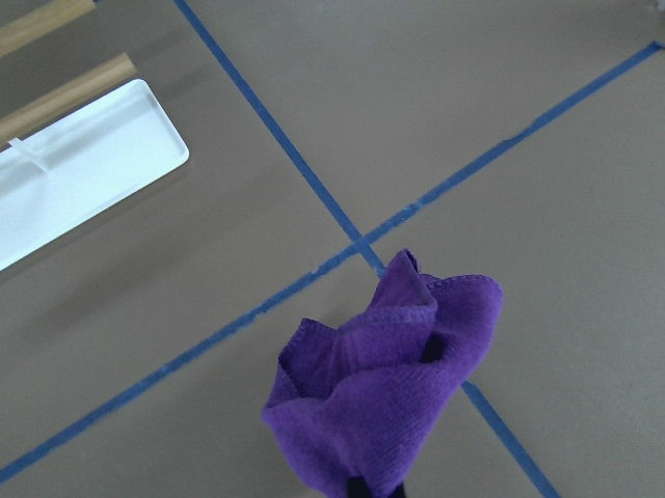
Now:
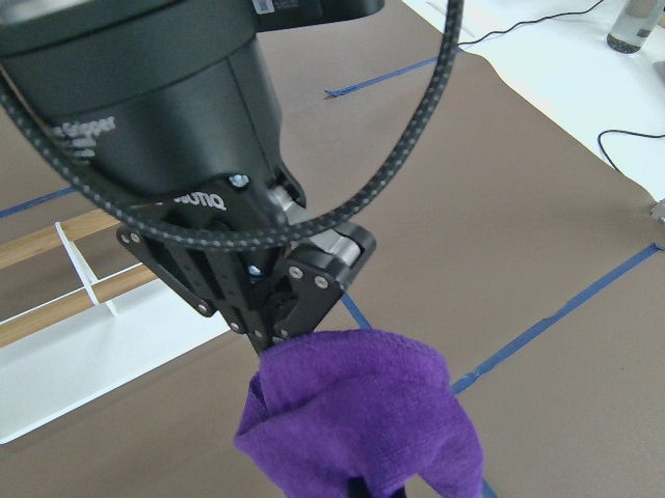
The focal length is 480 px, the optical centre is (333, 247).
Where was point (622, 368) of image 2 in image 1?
[590, 188]
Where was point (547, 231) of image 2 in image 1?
[521, 40]
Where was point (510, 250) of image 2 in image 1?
[474, 66]
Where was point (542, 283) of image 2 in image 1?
[508, 101]
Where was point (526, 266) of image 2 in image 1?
[491, 82]
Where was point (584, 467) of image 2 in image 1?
[528, 291]
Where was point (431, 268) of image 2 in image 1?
[379, 95]
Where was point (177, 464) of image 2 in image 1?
[110, 306]
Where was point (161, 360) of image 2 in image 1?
[93, 212]
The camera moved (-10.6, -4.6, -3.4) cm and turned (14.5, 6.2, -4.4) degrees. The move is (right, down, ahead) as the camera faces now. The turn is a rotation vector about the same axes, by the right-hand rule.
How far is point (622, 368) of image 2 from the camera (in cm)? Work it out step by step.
Same point in image 1: (590, 188)
Lens distortion: small
Without the rotation = (590, 188) rotated by (-14.5, -6.2, 4.4) degrees = (527, 327)
Parallax in x = 527 - 622 = -95 px
Pixels from centre = 527 - 333 = 194 px
Depth = (focal length · move right - pixels from centre · move ahead) / parallax = (480 · (-10.6) - 194 · (-3.4)) / (-95) = (-5088 - (-659.6)) / (-95) = -4428.4 / (-95) = 46.6 cm
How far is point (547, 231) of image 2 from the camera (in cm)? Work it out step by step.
Same point in image 1: (521, 40)
Lens distortion: small
Without the rotation = (521, 40) rotated by (-14.5, -6.2, 4.4) degrees = (462, 188)
Parallax in x = 462 - 547 = -85 px
Pixels from centre = 462 - 333 = 129 px
Depth = (focal length · move right - pixels from centre · move ahead) / parallax = (480 · (-10.6) - 129 · (-3.4)) / (-85) = (-5088 - (-438.6)) / (-85) = -4649.4 / (-85) = 54.7 cm
